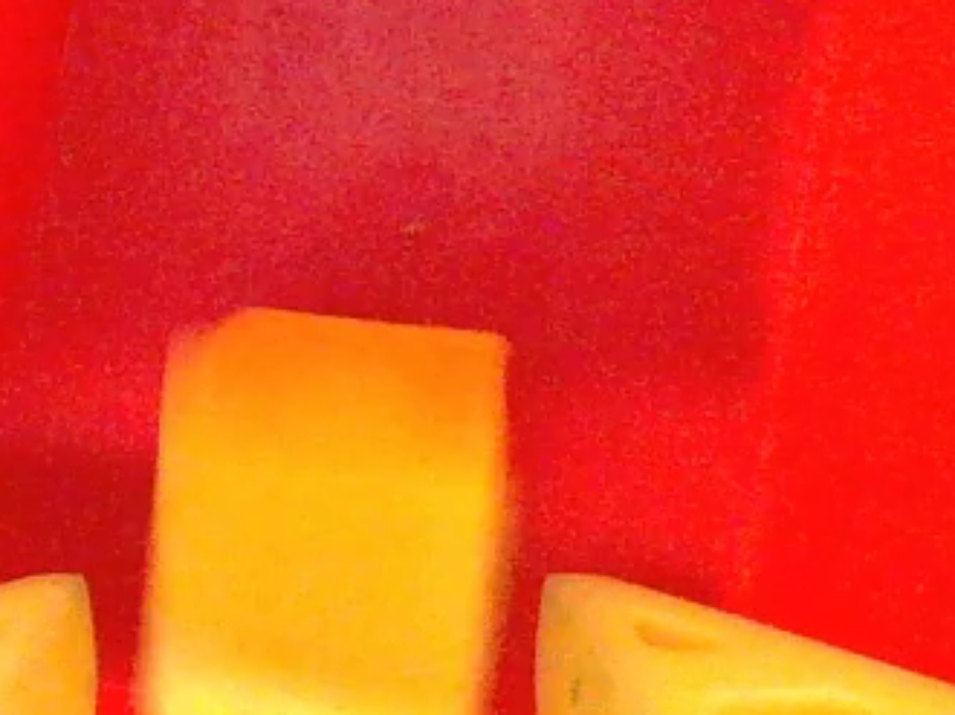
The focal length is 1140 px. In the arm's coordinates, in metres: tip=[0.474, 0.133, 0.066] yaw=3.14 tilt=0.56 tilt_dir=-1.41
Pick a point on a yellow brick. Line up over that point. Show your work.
Yellow brick: pixel (325, 554)
Going straight down, the gripper lands at: (323, 617)
Gap right in the image ≈ 0.000 m
Gap up in the image ≈ 0.005 m
Image right, in the arm's axes = (cos(yaw), sin(yaw)) = (cos(3.14), sin(3.14)) = (-1.000, 0.002)
Image up, in the arm's axes = (-sin(yaw), cos(yaw)) = (-0.002, -1.000)
Move = gap right × image right + gap up × image up = 0.000 × (-1.000, 0.002) + 0.005 × (-0.002, -1.000) = (0.000, -0.005) m
Goal = tip + move = (0.474, 0.133) + (0.000, -0.005) = (0.474, 0.128) m
Length of the move = √(0.000² + (-0.005)²) = 0.005 m
Already lined up (within 0.02 m)? 0.005 < 0.02, so yes
